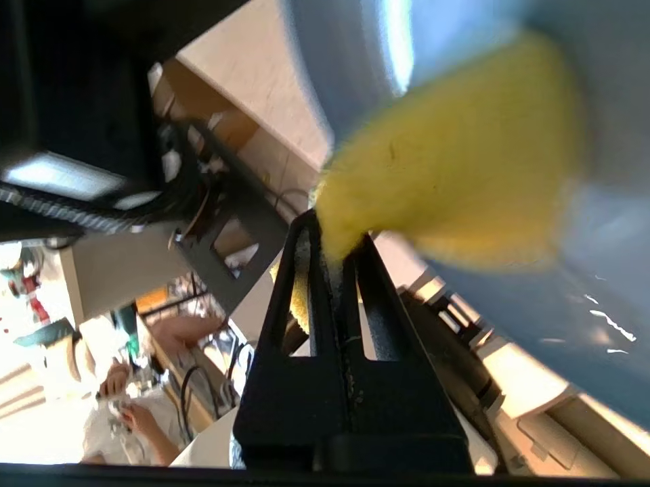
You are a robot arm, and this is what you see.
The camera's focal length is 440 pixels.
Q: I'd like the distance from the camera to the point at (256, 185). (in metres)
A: 0.473 m
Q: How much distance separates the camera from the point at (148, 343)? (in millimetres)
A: 1953 mm
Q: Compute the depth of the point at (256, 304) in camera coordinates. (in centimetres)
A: 48.4 cm
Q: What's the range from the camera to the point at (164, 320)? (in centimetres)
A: 206.7 cm
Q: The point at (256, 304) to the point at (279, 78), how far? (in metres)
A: 0.242 m
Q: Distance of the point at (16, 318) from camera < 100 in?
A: yes
